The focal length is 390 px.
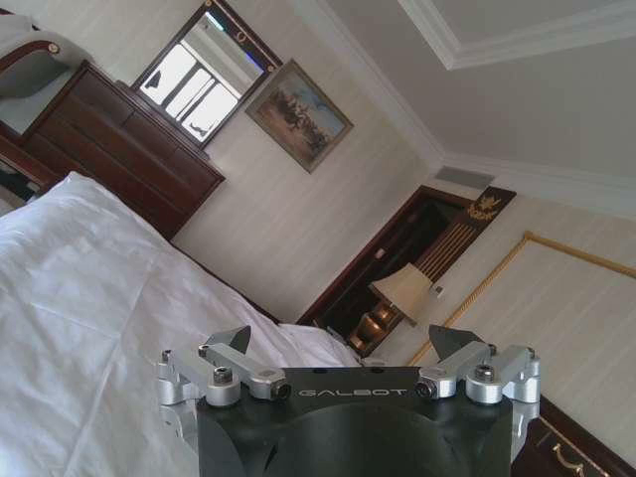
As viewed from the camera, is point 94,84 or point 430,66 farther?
point 430,66

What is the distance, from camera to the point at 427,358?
2592 millimetres

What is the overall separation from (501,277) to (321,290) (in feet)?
6.314

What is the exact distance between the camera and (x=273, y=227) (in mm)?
3709

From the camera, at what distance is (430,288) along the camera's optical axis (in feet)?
9.701

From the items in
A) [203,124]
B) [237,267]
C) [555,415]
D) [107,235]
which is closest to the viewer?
[107,235]

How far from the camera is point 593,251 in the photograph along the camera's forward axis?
2.211 meters

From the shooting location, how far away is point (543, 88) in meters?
2.205

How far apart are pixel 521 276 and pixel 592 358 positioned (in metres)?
0.682

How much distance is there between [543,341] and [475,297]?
565mm

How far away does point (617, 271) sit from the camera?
80.59 inches

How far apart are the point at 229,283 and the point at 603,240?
2.933m

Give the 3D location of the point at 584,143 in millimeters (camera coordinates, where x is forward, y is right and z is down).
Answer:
(2336, 1591, -603)

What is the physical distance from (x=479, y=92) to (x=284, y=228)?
1.994 m

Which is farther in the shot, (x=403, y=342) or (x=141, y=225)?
(x=403, y=342)

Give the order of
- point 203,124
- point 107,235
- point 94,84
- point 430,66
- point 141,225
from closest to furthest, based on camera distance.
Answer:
point 107,235 < point 141,225 < point 94,84 < point 430,66 < point 203,124

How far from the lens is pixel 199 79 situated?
122.30 inches

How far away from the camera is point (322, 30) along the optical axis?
331.8 cm

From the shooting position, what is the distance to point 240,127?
3360mm

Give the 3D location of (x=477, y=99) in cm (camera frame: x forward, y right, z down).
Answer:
(278.2, 112.4, -102.8)

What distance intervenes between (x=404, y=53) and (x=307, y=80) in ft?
2.850

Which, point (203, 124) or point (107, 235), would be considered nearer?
point (107, 235)

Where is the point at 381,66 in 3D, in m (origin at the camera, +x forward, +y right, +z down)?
(3.417, 0.535, -1.558)
